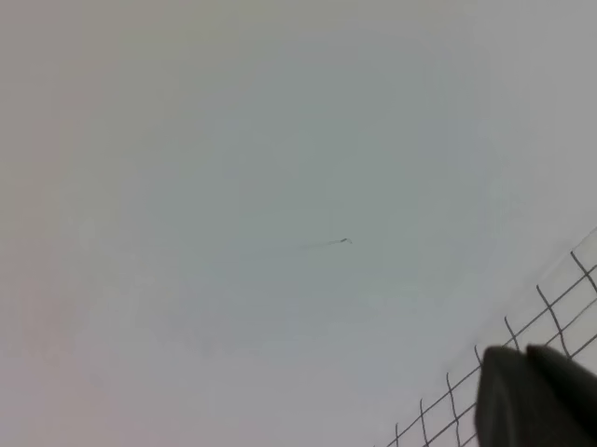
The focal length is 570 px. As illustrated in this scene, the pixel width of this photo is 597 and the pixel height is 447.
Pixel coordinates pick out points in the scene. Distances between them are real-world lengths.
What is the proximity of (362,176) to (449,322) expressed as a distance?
201 mm

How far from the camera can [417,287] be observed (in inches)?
23.99

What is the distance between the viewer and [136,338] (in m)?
0.62

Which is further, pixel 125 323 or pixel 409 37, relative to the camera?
pixel 125 323

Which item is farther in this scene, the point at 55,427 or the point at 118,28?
the point at 55,427

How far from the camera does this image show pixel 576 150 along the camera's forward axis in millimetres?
527

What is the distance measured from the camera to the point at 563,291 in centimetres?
51.8

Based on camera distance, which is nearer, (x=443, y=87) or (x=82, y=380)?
(x=443, y=87)

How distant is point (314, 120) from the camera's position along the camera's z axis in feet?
1.66

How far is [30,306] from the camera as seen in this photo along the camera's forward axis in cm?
59.1

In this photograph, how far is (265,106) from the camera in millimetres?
496

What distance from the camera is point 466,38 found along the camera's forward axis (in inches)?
18.64

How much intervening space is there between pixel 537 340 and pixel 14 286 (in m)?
0.51

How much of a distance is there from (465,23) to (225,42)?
196 millimetres

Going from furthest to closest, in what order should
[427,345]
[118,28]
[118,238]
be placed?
[427,345] > [118,238] > [118,28]

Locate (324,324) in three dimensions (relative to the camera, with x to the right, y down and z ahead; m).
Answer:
(0.040, 0.096, 0.637)

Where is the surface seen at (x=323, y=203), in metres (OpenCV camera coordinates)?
(0.034, -0.036, 0.560)

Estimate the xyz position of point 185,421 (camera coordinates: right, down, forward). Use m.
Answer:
(-0.126, 0.222, 0.695)

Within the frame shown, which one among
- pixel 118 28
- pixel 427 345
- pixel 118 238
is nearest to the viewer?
pixel 118 28

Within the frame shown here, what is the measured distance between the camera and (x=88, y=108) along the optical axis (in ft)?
1.60

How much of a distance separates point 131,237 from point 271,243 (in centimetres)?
13.8

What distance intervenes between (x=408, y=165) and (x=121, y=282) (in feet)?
1.01

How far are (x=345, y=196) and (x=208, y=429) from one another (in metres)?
0.35
